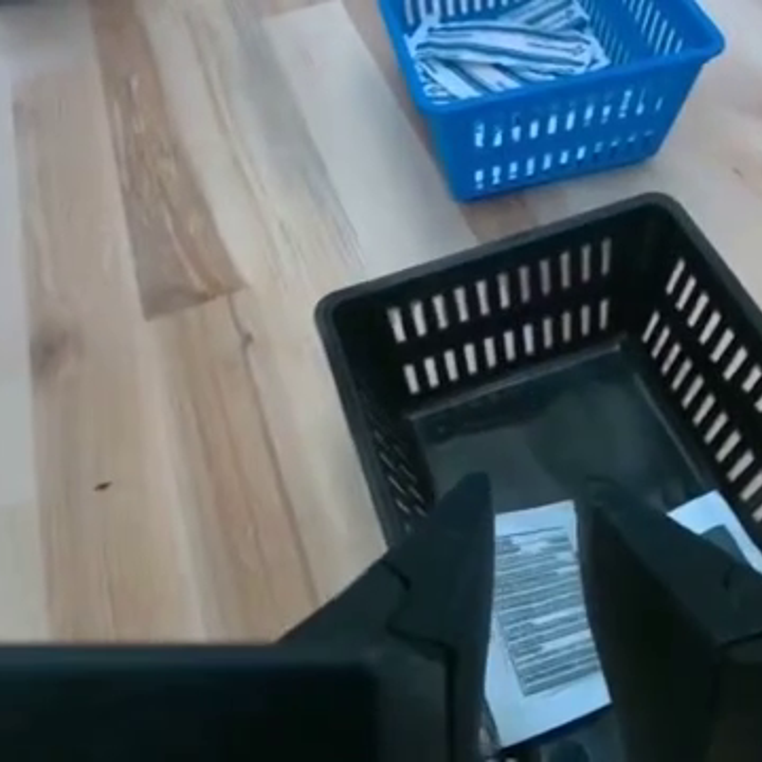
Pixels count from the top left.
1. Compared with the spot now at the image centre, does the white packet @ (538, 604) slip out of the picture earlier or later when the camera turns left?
Earlier
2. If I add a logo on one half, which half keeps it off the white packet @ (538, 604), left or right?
Left
